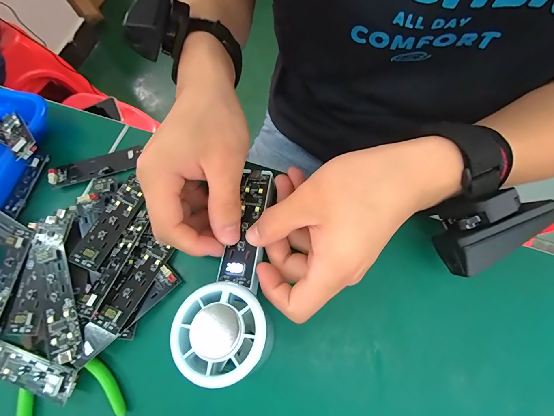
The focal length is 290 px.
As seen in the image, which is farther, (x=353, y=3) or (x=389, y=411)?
(x=353, y=3)

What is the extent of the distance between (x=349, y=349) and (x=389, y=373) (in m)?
0.031

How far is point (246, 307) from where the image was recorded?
181 millimetres

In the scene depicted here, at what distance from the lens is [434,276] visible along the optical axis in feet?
0.758

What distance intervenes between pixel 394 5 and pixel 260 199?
0.612ft

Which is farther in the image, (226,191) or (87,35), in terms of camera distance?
(87,35)

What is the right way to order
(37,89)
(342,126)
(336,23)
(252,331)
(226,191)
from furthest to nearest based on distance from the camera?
(37,89) > (342,126) > (336,23) > (226,191) > (252,331)

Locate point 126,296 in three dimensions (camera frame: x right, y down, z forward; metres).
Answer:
(-0.118, 0.070, 0.231)

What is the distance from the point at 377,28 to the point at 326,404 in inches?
11.88

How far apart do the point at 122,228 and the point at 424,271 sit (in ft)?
0.840

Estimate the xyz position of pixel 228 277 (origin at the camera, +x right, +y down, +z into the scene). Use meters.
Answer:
(-0.034, 0.049, 0.206)

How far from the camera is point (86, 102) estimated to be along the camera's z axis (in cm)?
64.0

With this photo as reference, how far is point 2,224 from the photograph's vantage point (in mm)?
258

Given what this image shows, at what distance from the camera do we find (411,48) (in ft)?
0.861

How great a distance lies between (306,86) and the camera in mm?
362

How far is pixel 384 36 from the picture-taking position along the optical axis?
0.257m

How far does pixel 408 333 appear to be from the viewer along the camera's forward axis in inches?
8.58

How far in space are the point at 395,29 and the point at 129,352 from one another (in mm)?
340

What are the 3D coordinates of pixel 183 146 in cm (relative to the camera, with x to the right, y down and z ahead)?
(-6.0, -3.9, 18.9)

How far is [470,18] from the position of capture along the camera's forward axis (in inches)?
8.83

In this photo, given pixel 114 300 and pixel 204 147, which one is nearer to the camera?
pixel 204 147

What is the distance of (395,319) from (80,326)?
0.237m

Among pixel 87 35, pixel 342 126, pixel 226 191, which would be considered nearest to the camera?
pixel 226 191
